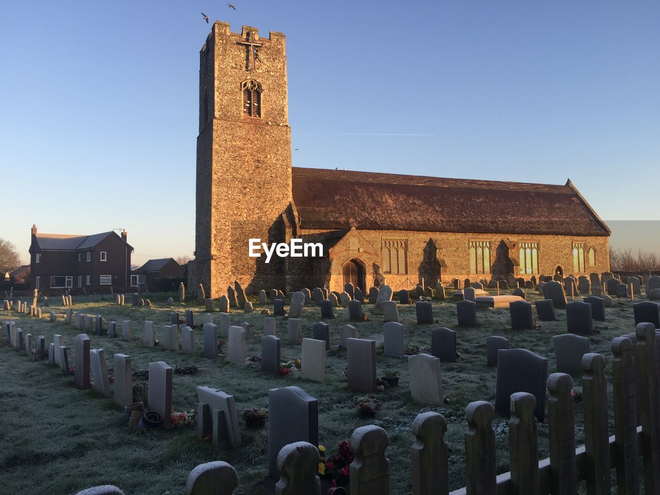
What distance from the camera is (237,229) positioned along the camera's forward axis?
90.1 ft

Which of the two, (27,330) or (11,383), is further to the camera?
(27,330)

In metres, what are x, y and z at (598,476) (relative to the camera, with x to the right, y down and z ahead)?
(1.89, 1.61, 3.29)

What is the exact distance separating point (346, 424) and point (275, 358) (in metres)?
3.26

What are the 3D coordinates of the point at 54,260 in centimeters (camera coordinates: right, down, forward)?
(-2913, 139, 4947)

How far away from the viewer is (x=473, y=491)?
9.12ft

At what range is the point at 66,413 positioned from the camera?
272 inches

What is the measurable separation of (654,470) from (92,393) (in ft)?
26.1

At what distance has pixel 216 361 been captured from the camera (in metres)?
10.8

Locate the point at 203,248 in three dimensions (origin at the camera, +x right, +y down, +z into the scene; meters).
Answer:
(-7.72, 0.05, 28.56)

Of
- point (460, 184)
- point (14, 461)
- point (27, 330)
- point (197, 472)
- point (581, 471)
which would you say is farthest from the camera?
point (460, 184)

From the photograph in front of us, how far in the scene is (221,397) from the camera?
18.8 feet

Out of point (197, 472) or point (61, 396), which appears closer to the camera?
point (197, 472)

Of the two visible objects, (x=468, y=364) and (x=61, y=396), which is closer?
(x=61, y=396)

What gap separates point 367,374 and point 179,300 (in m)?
22.2

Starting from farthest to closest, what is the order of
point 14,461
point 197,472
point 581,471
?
point 14,461
point 581,471
point 197,472

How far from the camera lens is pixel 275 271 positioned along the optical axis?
1090 inches

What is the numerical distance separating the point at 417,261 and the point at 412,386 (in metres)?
22.8

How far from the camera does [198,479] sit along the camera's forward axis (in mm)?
2285

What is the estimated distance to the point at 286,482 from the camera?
2.43 meters

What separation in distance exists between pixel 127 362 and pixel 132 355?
4.95 meters

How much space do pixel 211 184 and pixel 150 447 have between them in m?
22.8

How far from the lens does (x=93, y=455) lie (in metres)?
5.37
